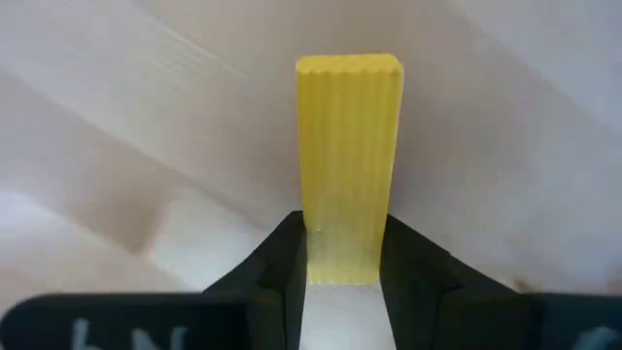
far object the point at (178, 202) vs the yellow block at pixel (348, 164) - The point at (178, 202)
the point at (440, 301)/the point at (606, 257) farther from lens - The point at (606, 257)
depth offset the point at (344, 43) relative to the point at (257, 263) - 0.03 m
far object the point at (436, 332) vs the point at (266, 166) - The point at (266, 166)
